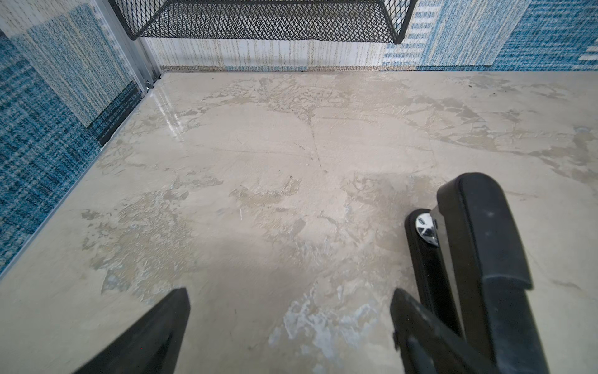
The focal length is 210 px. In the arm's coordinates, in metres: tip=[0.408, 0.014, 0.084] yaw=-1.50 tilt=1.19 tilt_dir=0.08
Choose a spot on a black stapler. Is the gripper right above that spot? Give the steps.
Black stapler: pixel (478, 245)
Going straight down, the gripper lands at: (288, 328)
Offset right in the image: about 0.106 m
Offset up in the image: about 0.025 m
Image right, in the arm's axes = (cos(yaw), sin(yaw)) = (cos(-1.50), sin(-1.50)) = (0.071, -0.997)
Image up, in the arm's axes = (-sin(yaw), cos(yaw)) = (0.997, 0.071)
Move = offset right * image right + offset up * image up = 0.106 * (0.071, -0.997) + 0.025 * (0.997, 0.071) = (0.032, -0.104) m
New position = tip + move = (0.408, 0.014) + (0.032, -0.104) = (0.440, -0.090) m
Distance to move = sqrt(0.032^2 + (-0.104)^2) = 0.109 m
Lined up (within 0.02 m)? 0.109 >= 0.02, so no
